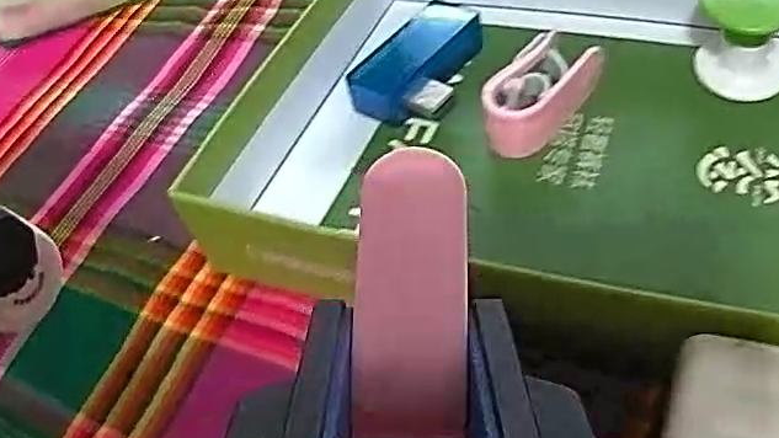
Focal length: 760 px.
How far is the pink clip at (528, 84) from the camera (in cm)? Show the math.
Physical span ≈ 2.5 cm
Edges: (508, 65), (567, 119)
Span in pixels = √((567 − 508)² + (119 − 65)²) = 80 px
Depth = focal length × physical span ÷ span in pixels = 760 × 2.5 ÷ 80 = 23.8 cm
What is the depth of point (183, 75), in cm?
30.9
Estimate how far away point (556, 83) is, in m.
0.24
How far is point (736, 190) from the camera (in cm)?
20.7
